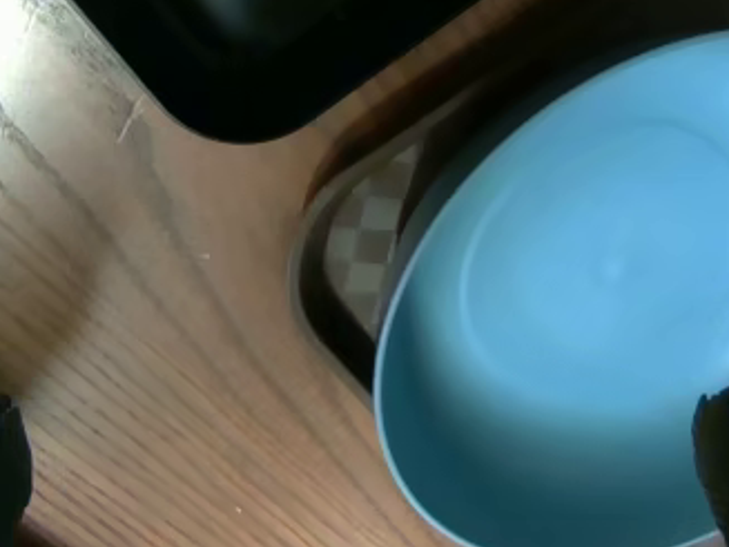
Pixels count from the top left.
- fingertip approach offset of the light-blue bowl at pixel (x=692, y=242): 16 centimeters
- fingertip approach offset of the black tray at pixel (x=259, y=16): 13 centimeters
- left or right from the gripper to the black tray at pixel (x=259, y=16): left
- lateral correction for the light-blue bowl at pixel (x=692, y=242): right
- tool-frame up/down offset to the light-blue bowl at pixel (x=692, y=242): down by 7 centimeters
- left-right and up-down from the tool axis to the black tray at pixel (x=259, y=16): left by 3 centimeters; up by 2 centimeters
